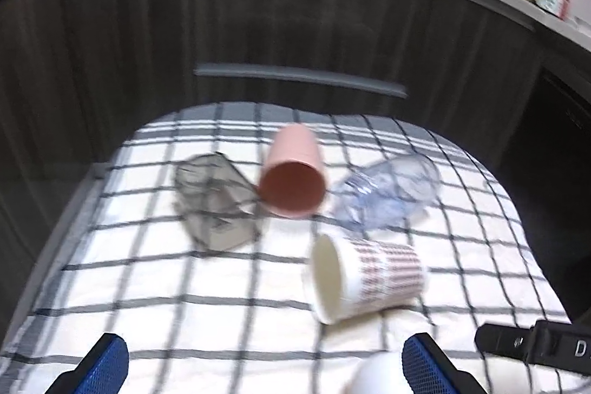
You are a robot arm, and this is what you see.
Q1. Does a 3.4 centimetres opening suffice to grasp the pink cup seen at (293, 180) across its width?
a. Yes
b. No
A1. b

Q2. Distance of the cloth seen at (188, 361) from the lens?
a. 16.1 centimetres
b. 37.6 centimetres
c. 24.6 centimetres
A2. c

Q3. Camera-to-pink cup seen at (293, 180) range?
a. 18.8 centimetres
b. 33.5 centimetres
c. 10.6 centimetres
A3. b

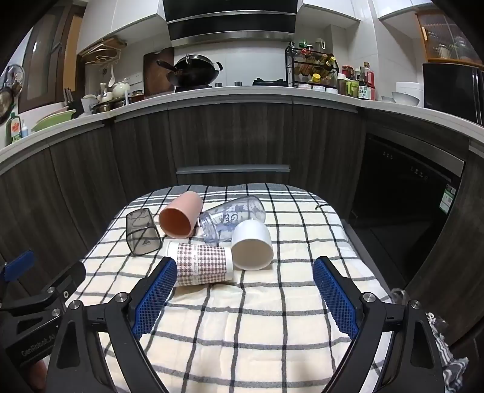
Q4. Does a 13 centimetres opening suffice to grasp the white cup seen at (253, 245) across its width?
a. Yes
b. No
A4. a

Q5. Distance of the white cup seen at (253, 245) from the lens?
a. 128.5 centimetres
b. 12.5 centimetres
c. 27.2 centimetres
d. 59.1 centimetres
A5. c

Q6. Camera-to-paper cup seen at (201, 263) range?
a. 13.2 centimetres
b. 24.3 centimetres
c. 3.9 centimetres
d. 7.2 centimetres
A6. b

